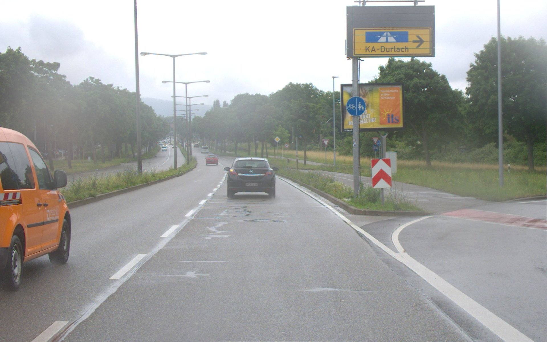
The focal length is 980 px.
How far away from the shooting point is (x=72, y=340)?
25.7ft

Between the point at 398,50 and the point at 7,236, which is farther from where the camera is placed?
the point at 398,50

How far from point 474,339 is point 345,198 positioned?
22.8m

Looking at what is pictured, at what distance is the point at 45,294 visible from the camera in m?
10.5

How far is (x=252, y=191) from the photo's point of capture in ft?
109

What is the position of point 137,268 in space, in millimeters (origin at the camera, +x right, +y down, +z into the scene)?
(-1793, 1338, 13059)

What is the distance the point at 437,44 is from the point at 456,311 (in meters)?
19.9

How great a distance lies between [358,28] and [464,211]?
6.25m

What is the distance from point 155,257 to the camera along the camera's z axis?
1432 centimetres

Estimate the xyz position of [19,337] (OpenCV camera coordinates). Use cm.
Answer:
(-206, 138, 796)

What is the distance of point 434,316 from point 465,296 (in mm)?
1419

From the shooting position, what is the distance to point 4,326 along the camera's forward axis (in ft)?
28.3

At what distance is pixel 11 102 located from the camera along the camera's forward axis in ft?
247

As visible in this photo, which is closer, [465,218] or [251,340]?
[251,340]

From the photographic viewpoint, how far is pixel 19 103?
244 ft

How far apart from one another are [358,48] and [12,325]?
21375 mm

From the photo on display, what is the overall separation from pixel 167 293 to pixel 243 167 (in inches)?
891

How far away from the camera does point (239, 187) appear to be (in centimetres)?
3307

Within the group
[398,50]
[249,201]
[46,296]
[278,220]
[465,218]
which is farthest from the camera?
[249,201]

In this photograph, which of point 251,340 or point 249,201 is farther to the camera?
point 249,201

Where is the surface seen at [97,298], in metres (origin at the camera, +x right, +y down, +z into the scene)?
(-1.81, 1.36, 10.16)

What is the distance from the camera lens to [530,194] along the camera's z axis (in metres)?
34.4

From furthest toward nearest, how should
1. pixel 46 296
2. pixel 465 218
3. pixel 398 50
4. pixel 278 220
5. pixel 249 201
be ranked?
pixel 249 201 > pixel 398 50 > pixel 465 218 > pixel 278 220 > pixel 46 296
